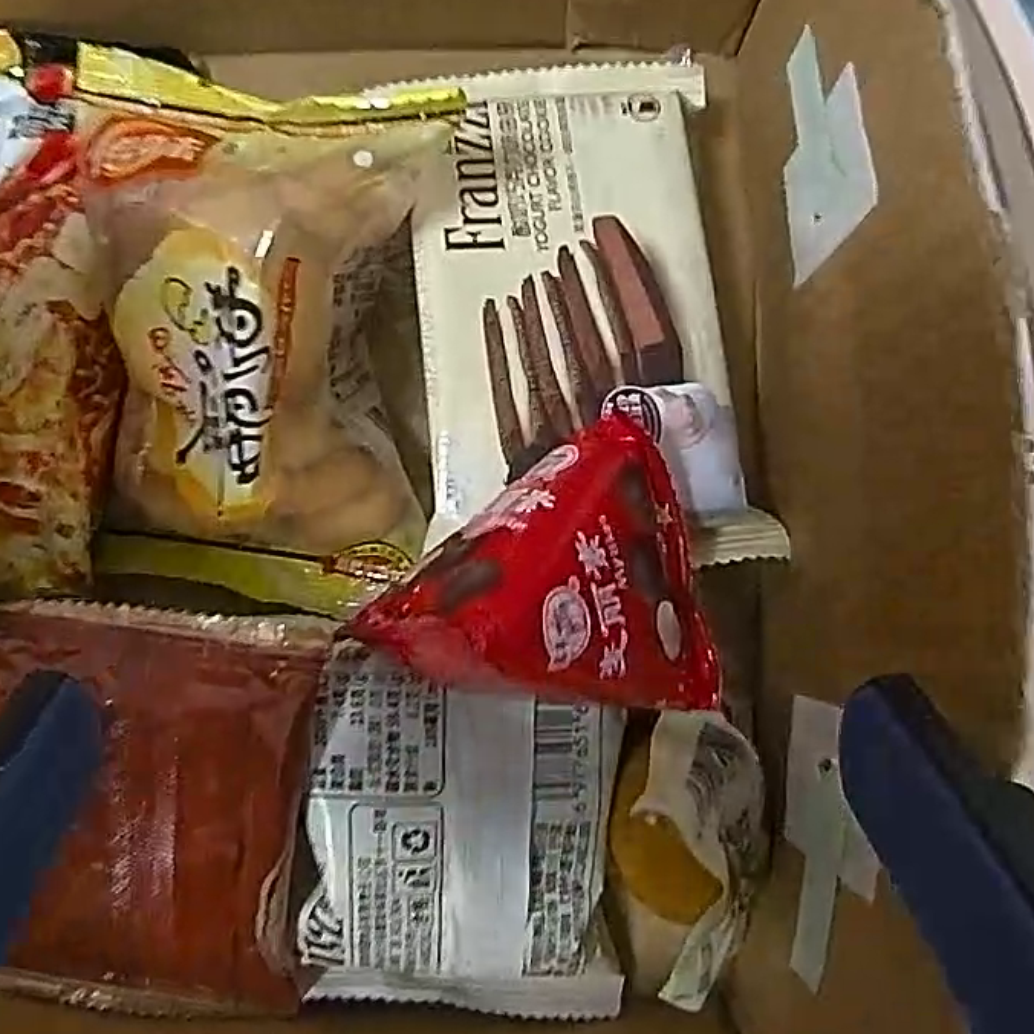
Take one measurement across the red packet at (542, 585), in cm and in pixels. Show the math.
True span: about 4.4 cm
Endpoints: (479, 511), (645, 707)
Span in pixels = sqrt((645 - 479)^2 + (707 - 511)^2) = 257 px
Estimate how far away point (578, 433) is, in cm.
18.1
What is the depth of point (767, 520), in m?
0.186
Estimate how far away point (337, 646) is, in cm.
17.1
